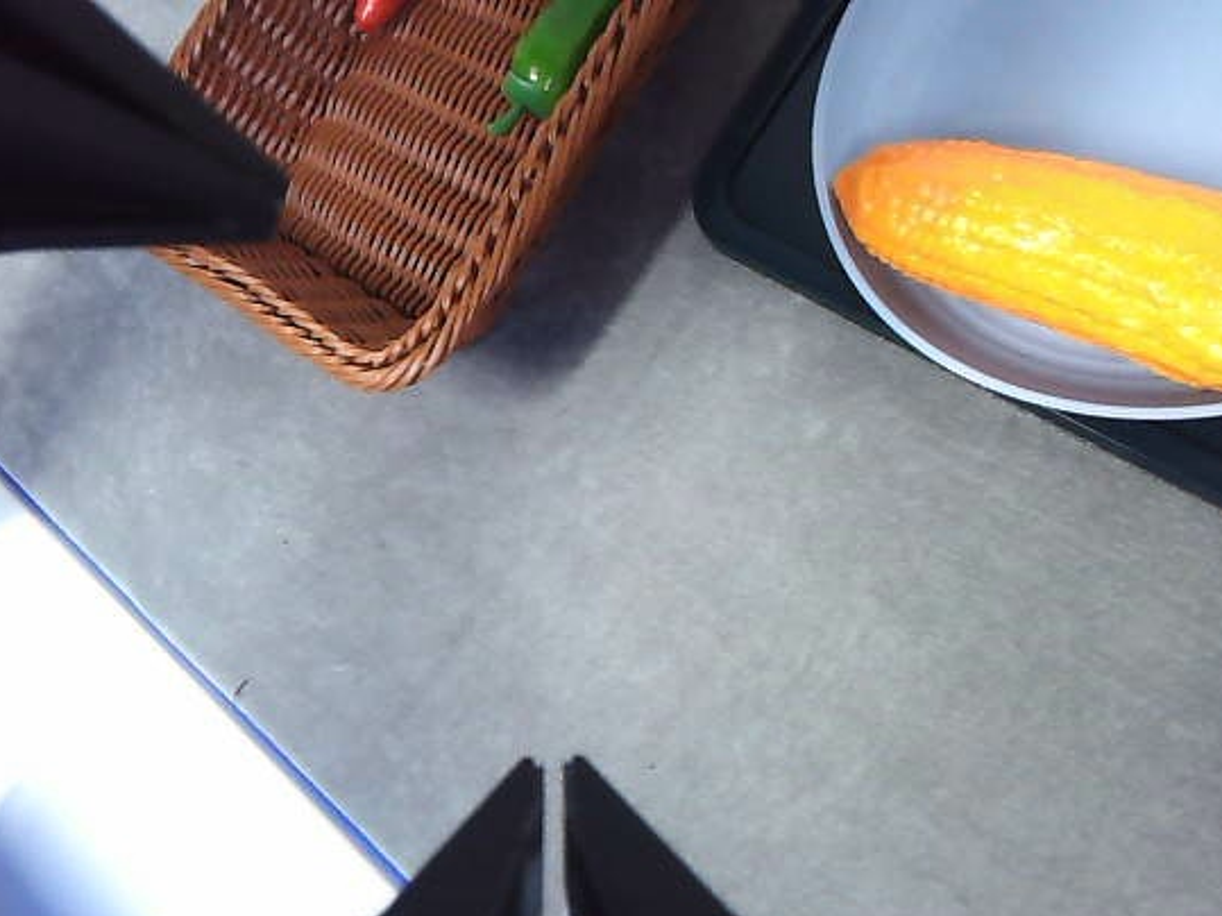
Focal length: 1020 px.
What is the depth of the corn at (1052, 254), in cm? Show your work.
Physical size ≈ 4.3 cm
Edges: (1036, 320), (1075, 160)
Size in the image = sqrt((1075 - 1036)^2 + (320 - 160)^2) = 165 px
Distance = focal length * physical size / size in the image = 1020 * 4.3 / 165 = 26.6 cm
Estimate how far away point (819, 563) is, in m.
0.331
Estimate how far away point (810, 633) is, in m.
0.328
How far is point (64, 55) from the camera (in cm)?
9.7
